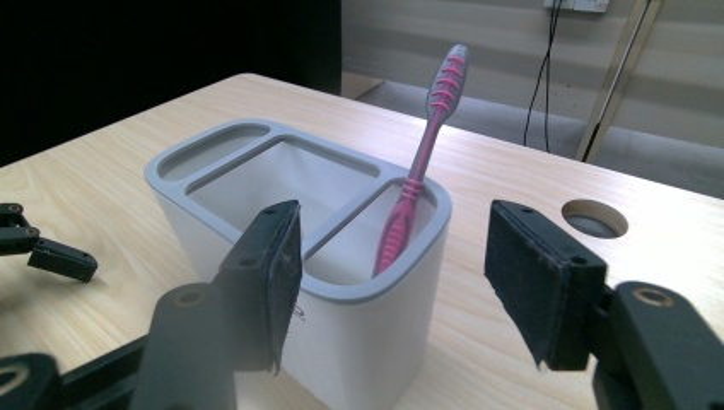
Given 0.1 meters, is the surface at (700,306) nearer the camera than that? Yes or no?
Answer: no
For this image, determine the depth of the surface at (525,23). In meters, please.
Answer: approximately 1.273 meters
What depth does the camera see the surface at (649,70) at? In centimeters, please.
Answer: approximately 115.2 centimeters
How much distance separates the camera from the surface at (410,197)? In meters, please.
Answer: approximately 0.157 meters
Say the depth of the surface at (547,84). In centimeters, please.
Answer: approximately 134.2 centimeters
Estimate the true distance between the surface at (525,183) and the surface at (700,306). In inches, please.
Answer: approximately 6.1 inches
